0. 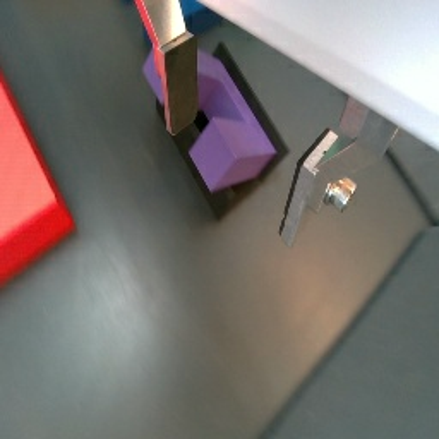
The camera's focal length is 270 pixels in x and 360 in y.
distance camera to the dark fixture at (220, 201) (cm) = 25.6
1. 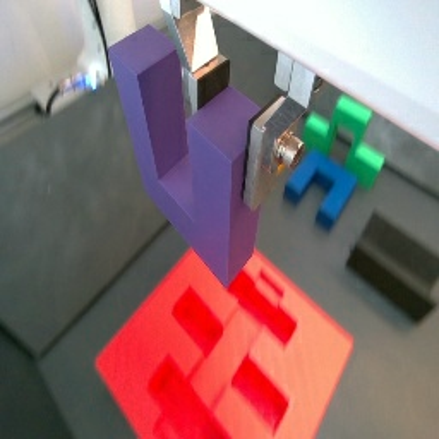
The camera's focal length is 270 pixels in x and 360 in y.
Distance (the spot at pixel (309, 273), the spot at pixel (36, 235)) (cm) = 41.8
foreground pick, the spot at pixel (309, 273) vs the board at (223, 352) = board at (223, 352)
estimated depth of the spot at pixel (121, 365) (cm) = 32.4
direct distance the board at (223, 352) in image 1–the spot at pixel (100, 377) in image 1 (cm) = 17.6
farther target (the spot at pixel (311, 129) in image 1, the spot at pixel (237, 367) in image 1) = spot at pixel (311, 129) in image 1
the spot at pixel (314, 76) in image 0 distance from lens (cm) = 35.7
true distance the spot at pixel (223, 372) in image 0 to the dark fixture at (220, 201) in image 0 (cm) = 12.0
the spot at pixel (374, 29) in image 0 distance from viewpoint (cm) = 6.0
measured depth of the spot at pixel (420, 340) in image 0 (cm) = 24.8
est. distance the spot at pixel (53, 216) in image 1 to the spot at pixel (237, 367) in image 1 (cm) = 30.2
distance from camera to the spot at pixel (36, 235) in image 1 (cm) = 37.5
